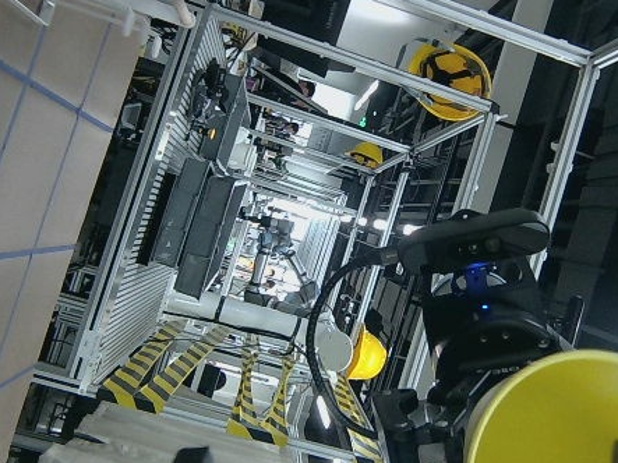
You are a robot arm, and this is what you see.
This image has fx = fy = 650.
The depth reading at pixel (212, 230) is 207.2 cm.
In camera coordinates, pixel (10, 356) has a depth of 113.9 cm.
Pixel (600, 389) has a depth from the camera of 25.2 cm.
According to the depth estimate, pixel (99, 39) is 106.6 cm from the camera.
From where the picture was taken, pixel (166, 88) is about 184.4 cm away.
